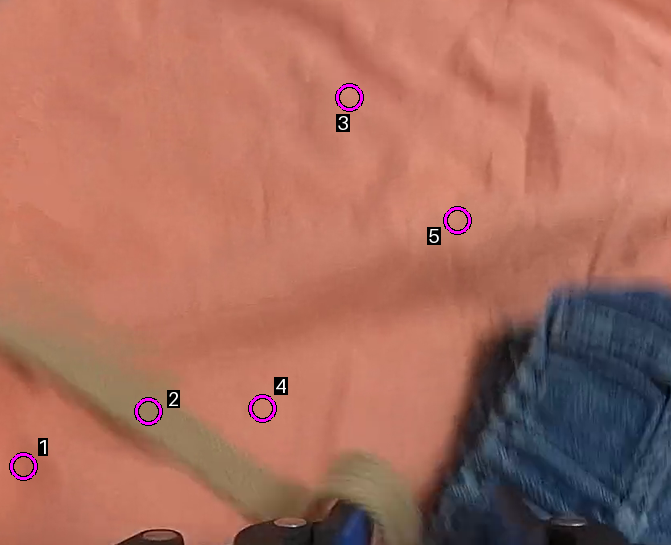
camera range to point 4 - 8.2 inches.
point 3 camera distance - 13.1 inches.
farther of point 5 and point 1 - Point 5.
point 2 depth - 7.8 inches.
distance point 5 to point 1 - 8.3 inches.
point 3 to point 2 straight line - 8.3 inches.
